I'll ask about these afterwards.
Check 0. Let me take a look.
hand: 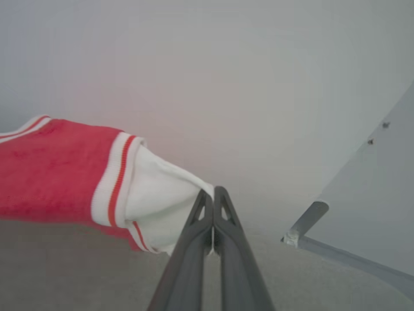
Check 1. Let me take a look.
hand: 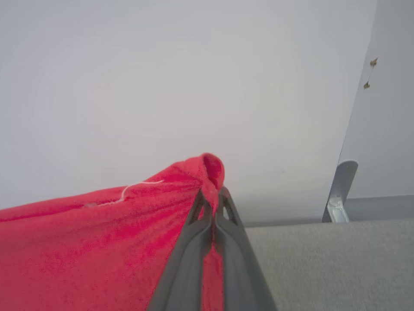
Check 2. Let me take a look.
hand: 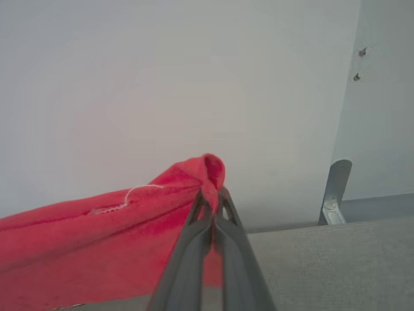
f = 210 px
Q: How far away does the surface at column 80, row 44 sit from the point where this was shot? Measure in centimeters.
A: 25.3
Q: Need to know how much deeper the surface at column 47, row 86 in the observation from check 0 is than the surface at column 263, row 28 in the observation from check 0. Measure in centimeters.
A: 12.1
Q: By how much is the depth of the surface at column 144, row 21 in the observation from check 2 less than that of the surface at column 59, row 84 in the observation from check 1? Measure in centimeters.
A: 5.2
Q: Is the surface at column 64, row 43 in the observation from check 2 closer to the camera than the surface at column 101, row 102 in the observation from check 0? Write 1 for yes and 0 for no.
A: 1
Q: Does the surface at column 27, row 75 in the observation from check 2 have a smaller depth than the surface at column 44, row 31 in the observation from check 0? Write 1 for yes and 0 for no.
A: 1
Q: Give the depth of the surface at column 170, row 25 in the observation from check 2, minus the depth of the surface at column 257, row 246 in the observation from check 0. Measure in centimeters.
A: -4.7
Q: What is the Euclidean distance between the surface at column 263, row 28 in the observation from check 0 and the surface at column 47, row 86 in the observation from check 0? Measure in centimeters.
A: 38.4
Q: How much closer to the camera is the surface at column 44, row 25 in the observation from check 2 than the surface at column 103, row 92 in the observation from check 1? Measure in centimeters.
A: 7.0
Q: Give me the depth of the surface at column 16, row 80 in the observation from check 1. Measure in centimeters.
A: 29.9
